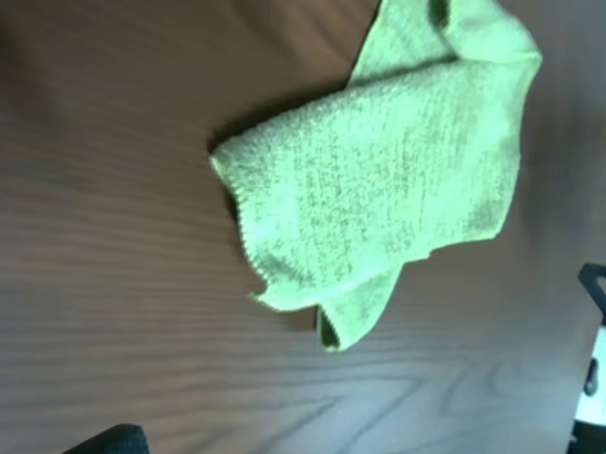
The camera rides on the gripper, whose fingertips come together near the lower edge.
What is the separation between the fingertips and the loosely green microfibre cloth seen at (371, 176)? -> The gap between the jaw tips and the loosely green microfibre cloth is about 195 millimetres.
